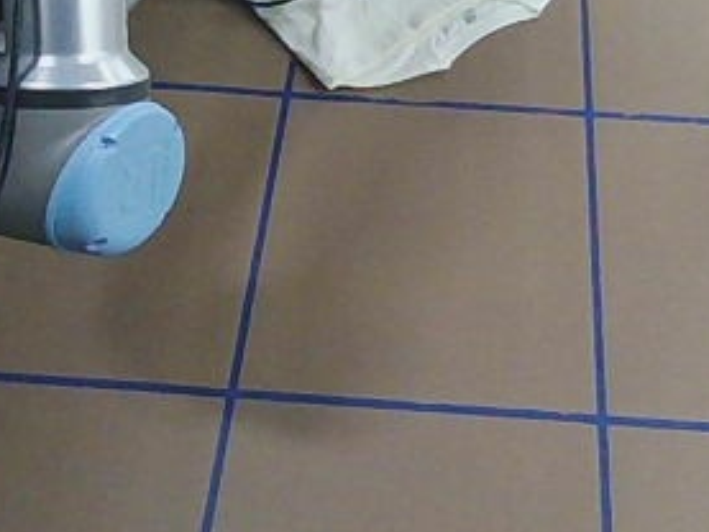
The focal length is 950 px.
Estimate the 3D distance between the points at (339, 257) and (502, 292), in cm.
19.6
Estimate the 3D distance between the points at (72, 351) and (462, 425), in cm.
43.5
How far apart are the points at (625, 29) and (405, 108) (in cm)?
33.6
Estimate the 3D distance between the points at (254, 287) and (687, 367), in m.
0.49
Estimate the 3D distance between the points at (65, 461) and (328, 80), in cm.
54.9
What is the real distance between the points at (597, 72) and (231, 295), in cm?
56.1
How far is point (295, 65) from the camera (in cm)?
127.7
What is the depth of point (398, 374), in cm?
103.0
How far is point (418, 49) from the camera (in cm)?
128.7
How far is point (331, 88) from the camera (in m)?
1.25
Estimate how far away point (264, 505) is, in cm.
95.6
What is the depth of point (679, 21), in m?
1.33
